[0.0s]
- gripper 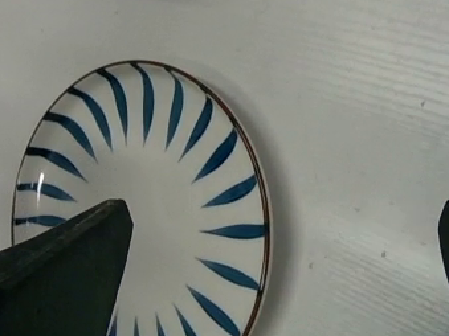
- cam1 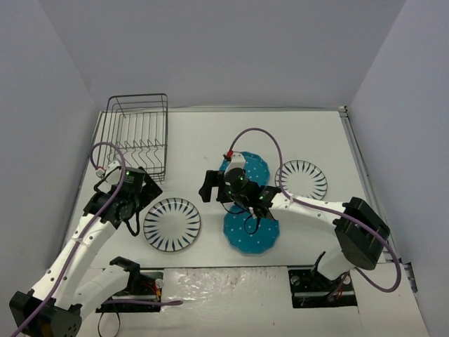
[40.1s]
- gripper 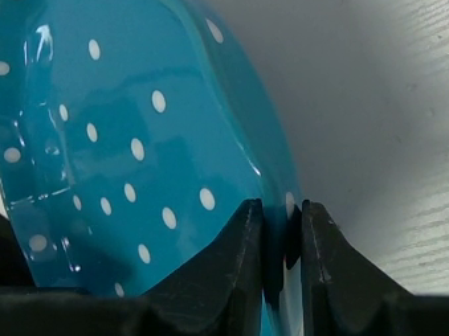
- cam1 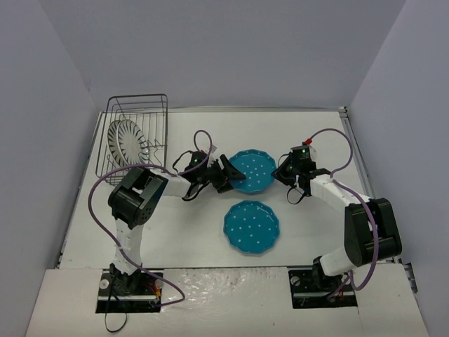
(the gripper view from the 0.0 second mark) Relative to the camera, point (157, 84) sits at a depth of 31.7 centimeters.
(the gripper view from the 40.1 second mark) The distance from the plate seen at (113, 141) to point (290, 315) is 11.2 centimeters.
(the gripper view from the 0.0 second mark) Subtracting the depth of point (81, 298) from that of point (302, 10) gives 15.1 centimeters.
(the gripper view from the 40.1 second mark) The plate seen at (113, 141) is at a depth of 22.1 centimeters.
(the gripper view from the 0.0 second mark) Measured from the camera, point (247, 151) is 28.1 centimeters away.
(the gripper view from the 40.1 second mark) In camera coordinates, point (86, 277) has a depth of 27.5 centimeters.
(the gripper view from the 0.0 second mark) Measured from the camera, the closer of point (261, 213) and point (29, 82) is point (261, 213).
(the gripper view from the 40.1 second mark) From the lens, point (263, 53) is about 21.1 centimeters away.
